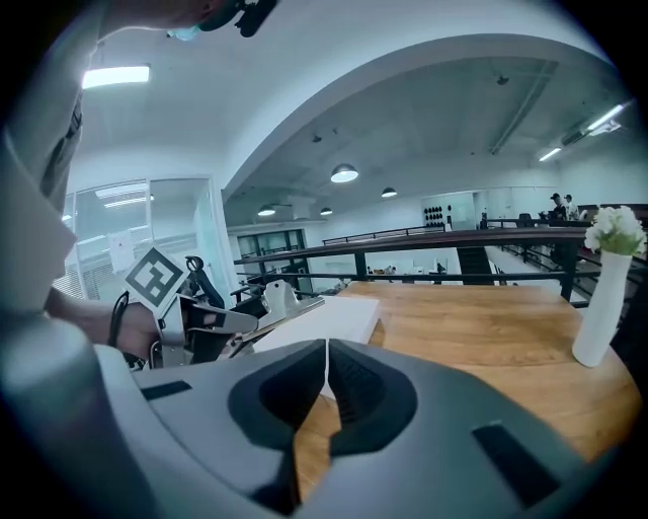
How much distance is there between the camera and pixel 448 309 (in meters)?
0.427

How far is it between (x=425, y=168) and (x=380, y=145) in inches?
98.53

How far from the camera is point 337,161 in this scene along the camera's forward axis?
4176mm

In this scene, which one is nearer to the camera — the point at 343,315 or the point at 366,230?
the point at 343,315

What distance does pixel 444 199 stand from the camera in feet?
17.016

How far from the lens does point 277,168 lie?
3.890 m

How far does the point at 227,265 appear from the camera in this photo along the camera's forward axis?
6.924 ft

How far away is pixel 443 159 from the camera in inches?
160.57

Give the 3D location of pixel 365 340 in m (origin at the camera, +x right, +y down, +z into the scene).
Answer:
(0.095, 0.194, 0.356)

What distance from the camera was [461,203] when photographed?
16.003 feet

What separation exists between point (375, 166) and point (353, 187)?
1.620 meters

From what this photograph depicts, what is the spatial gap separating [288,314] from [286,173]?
5.088 meters

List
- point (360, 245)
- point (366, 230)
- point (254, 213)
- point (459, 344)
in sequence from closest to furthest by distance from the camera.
point (459, 344)
point (360, 245)
point (254, 213)
point (366, 230)

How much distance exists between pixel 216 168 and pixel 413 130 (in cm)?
443.3

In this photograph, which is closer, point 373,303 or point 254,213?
point 373,303

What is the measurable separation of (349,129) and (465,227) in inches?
237.51

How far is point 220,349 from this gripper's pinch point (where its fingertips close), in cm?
18.8

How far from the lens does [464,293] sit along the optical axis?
0.487 m

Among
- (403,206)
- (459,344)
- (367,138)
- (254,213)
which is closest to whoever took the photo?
(459,344)

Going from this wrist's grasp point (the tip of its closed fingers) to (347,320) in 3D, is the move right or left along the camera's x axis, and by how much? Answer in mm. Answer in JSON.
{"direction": "right", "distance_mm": 65}

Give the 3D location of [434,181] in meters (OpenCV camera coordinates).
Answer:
(4.133, -3.118, 4.761)

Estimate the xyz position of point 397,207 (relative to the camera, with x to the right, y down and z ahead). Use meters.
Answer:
(2.997, -2.383, 5.985)

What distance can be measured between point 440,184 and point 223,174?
6799 millimetres

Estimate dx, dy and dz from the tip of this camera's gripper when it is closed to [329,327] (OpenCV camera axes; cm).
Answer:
(1.4, 12.2, 28.8)

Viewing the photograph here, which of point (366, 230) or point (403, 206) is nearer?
point (403, 206)

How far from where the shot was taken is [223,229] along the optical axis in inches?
81.40

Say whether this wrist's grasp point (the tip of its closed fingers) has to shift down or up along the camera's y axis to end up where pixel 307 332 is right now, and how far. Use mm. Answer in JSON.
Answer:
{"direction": "down", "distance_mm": 133}
